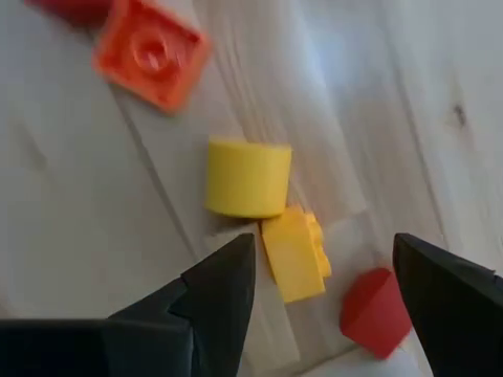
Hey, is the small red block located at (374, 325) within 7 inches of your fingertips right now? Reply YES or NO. YES
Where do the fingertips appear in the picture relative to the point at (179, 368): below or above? above
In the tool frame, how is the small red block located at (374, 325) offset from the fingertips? 1.0 inches to the right; 2.4 inches down; 1.2 inches forward
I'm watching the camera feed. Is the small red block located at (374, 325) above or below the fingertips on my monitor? below
